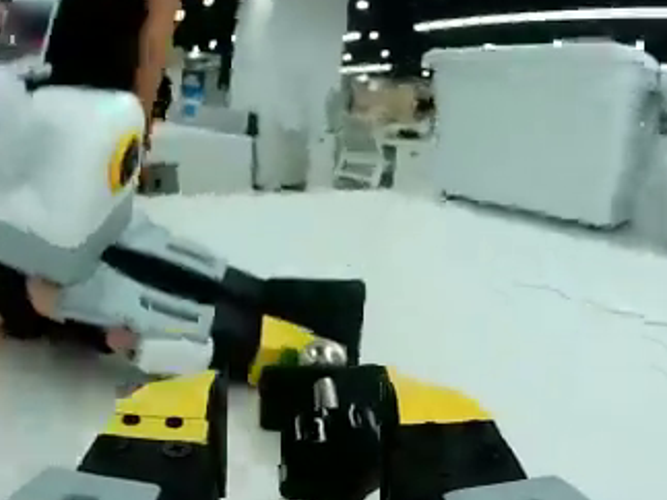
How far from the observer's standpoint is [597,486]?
0.13 meters

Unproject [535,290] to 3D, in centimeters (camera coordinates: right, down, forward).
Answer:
(17.5, 4.1, 35.0)

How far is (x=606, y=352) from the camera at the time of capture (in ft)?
0.79

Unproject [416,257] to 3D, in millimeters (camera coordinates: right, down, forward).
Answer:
(83, 9, 436)

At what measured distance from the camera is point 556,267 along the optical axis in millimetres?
412

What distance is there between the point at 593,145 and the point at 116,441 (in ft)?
2.15

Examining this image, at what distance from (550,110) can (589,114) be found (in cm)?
6.8

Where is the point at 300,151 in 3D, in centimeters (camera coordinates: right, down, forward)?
(-29.4, -87.9, 383.4)

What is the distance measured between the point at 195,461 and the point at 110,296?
11.3 cm

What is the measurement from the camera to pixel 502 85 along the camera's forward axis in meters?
0.63

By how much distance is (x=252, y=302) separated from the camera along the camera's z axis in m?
0.20

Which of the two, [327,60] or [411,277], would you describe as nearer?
[411,277]

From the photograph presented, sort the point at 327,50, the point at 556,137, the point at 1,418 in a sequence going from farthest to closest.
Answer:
the point at 327,50, the point at 556,137, the point at 1,418

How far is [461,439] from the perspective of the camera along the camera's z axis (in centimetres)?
7.8

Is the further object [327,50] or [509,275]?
[327,50]

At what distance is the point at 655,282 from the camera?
0.35 metres

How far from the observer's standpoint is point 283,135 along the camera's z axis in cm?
380.0

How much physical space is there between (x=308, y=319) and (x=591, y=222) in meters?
0.55

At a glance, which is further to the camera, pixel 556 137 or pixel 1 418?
pixel 556 137

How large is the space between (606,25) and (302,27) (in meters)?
3.44

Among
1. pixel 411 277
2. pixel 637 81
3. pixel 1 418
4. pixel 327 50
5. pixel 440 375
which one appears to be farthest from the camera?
pixel 327 50

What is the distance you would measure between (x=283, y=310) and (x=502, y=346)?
14.5 cm

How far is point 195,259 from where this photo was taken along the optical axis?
0.700ft
